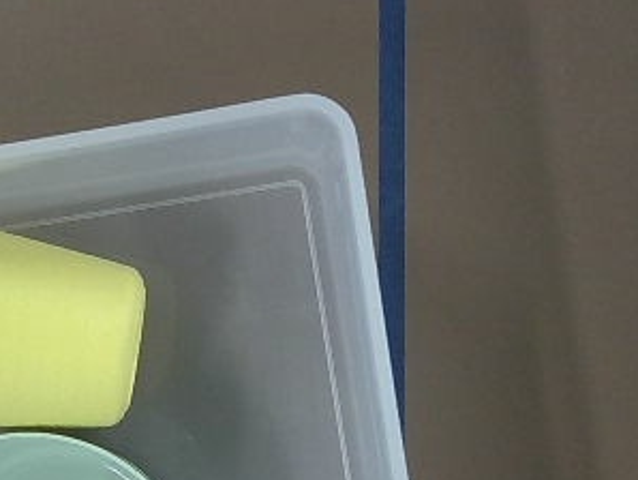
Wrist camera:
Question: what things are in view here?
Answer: a clear plastic bin, a yellow cup, a mint-green round dish or cup, a blue strip and a brown surface

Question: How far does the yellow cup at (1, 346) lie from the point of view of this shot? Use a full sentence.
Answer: The yellow cup at (1, 346) sits 32.3 centimetres from the camera.

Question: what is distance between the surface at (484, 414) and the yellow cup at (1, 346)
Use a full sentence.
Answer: Measured point to point, the surface at (484, 414) and the yellow cup at (1, 346) are 18.1 centimetres apart.

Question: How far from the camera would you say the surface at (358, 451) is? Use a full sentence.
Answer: In camera coordinates, the surface at (358, 451) has a depth of 38.1 centimetres.

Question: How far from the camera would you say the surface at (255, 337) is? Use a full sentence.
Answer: The scene depth at the surface at (255, 337) is 38.2 centimetres.

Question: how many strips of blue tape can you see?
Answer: there's one strip of blue tape.

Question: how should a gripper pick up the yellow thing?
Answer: grip it gently around its sides and lift it straight up so it clears the bin wall.

